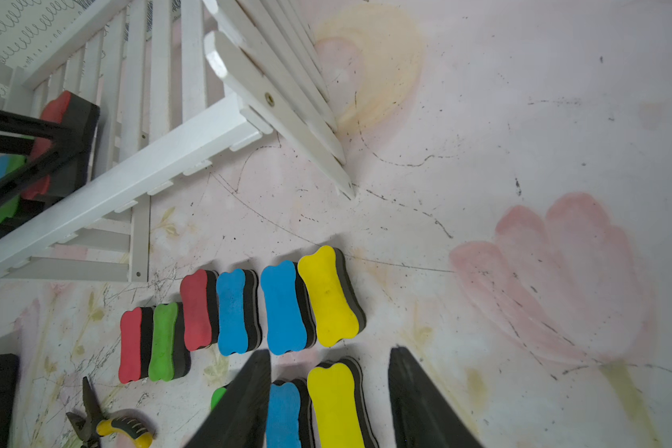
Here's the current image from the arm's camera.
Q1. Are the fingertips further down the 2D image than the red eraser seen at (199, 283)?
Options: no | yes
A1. yes

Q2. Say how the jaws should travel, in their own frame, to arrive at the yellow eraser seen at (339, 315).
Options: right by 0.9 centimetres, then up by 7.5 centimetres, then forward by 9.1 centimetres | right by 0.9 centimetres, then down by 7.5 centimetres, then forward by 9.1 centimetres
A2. right by 0.9 centimetres, then down by 7.5 centimetres, then forward by 9.1 centimetres

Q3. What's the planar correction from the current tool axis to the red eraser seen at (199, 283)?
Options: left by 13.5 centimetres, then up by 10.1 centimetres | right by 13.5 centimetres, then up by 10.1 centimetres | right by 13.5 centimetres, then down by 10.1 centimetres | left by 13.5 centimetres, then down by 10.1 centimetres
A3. left by 13.5 centimetres, then down by 10.1 centimetres

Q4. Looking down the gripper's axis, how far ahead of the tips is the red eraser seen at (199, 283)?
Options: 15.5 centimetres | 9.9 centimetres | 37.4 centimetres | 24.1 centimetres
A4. 15.5 centimetres

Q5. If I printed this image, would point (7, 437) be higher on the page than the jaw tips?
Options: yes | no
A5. no

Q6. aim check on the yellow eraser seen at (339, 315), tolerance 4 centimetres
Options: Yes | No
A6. No

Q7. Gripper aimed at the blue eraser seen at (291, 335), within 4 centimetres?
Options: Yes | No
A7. No

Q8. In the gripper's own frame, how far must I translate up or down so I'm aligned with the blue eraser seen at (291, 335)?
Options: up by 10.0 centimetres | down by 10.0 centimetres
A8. down by 10.0 centimetres

